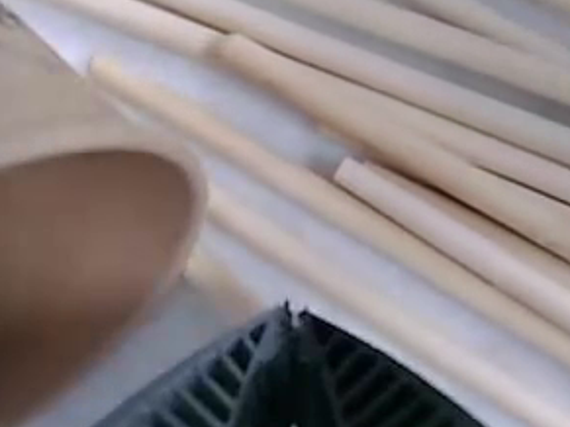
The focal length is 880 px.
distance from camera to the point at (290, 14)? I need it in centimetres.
15 cm
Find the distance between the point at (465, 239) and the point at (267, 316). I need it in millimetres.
34 mm
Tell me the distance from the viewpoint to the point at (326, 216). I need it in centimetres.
14 cm
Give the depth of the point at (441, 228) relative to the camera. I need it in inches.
5 in
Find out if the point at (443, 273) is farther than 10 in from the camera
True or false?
False
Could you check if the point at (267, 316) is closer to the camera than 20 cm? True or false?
True
